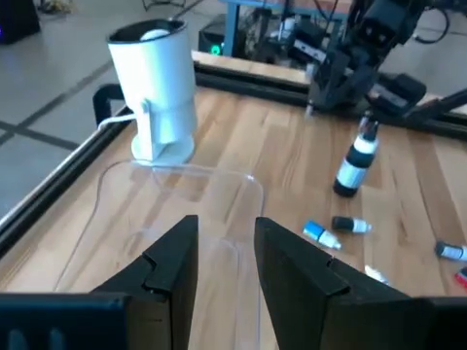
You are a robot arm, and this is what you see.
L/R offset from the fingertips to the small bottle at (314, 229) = Right: 5.1 in.
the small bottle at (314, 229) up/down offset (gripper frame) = Down: 5.7 in.
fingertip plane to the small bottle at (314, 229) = 10.2 in.
